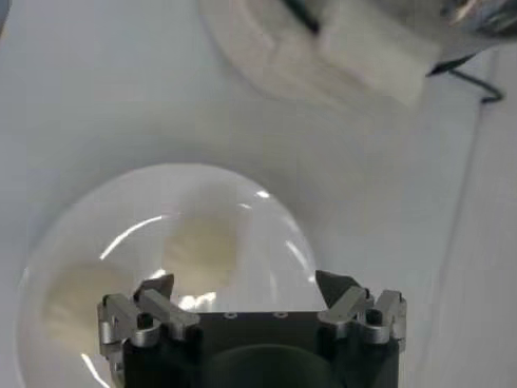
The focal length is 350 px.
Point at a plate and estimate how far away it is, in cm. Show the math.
Location: (183, 219)
Edge pixels: (18, 316), (292, 216)
Size in the image = sqrt((292 - 18)^2 + (316 - 216)^2) = 292 px
Actual size: about 28.5 cm
Depth = focal length * actual size / size in the image = 350 * 28.5 / 292 = 34.2 cm
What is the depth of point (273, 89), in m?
0.392
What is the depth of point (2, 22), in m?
0.750
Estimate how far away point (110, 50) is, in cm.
34.7
